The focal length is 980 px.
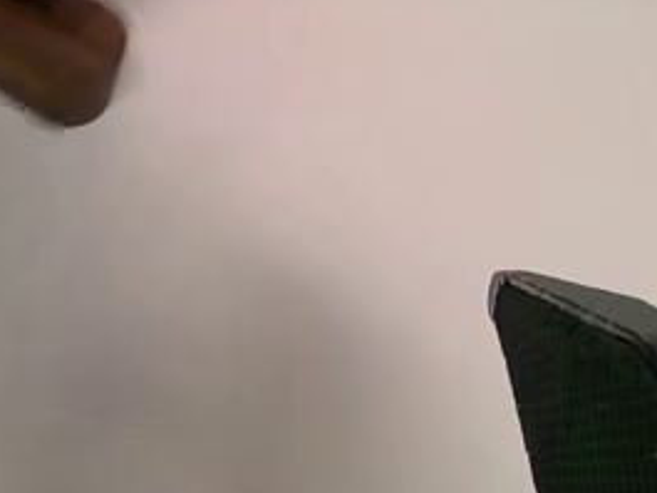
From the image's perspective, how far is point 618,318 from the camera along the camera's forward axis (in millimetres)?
87

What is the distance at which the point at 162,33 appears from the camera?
23.0cm

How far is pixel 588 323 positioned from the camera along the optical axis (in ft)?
0.288

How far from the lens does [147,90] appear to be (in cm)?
21.8

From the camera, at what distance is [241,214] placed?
204mm

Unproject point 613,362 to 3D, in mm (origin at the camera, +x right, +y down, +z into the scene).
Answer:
(22, 9, 83)

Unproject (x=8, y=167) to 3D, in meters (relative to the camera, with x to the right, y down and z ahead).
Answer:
(-0.065, -0.016, 0.193)

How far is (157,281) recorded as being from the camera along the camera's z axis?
186 millimetres

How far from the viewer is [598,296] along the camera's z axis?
96 mm

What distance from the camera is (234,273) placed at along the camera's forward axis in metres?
0.192

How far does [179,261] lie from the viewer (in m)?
0.192
